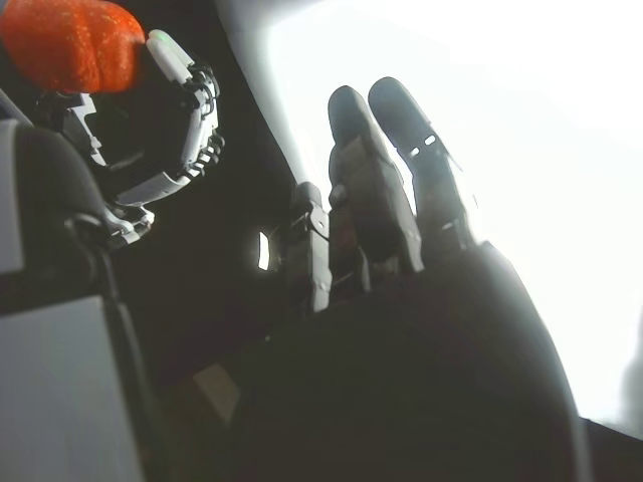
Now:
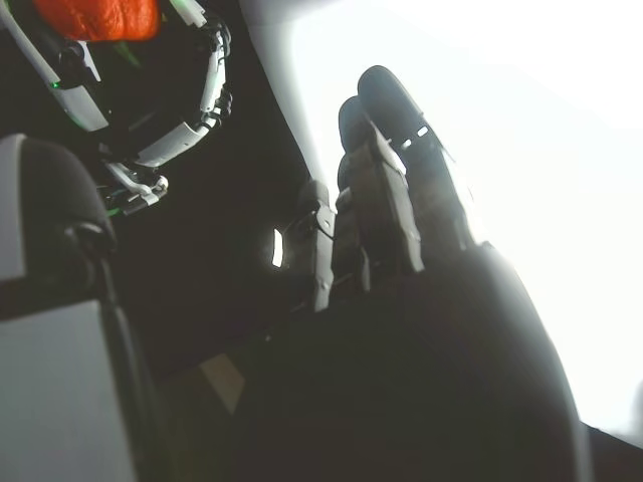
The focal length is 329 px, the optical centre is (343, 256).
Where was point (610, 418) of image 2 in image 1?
[599, 406]
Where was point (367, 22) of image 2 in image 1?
[340, 25]
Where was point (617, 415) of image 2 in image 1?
[605, 402]
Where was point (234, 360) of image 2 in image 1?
[228, 369]
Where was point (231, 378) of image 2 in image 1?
[226, 387]
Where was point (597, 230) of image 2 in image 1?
[571, 218]
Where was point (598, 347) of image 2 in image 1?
[582, 335]
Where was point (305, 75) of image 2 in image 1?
[284, 80]
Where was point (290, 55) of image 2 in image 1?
[269, 60]
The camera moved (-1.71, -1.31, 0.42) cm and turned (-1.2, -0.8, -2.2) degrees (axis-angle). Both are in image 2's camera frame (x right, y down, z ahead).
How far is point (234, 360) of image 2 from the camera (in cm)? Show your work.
In image 1: (228, 369)
Lens distortion: small
Corrected for the turn = (228, 369) rotated by (1.2, 0.8, 2.2) degrees = (230, 356)
Shift in x = 230 - 234 = -4 px, too small to triangulate
Depth ≈ 127.5 cm
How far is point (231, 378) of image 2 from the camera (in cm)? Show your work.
In image 1: (226, 387)
Lens distortion: small
Corrected for the turn = (226, 387) rotated by (1.2, 0.8, 2.2) degrees = (227, 374)
Shift in x = 227 - 231 = -4 px, too small to triangulate
Depth ≈ 125.2 cm
